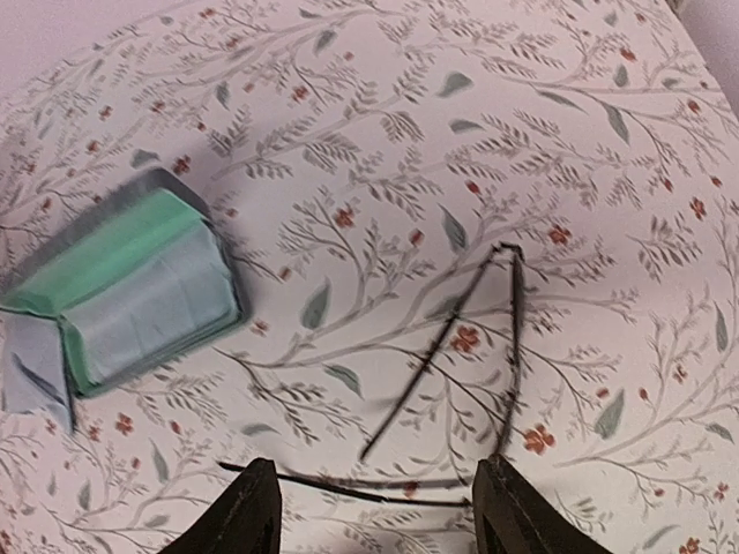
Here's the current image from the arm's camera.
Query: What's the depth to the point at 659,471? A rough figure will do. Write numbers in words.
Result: eighteen centimetres
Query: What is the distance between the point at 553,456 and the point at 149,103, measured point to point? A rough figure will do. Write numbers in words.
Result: forty-two centimetres
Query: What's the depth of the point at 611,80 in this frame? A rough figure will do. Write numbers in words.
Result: twenty-five centimetres
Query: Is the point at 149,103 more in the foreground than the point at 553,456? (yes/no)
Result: no
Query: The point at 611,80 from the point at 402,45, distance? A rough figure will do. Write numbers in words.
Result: seventeen centimetres
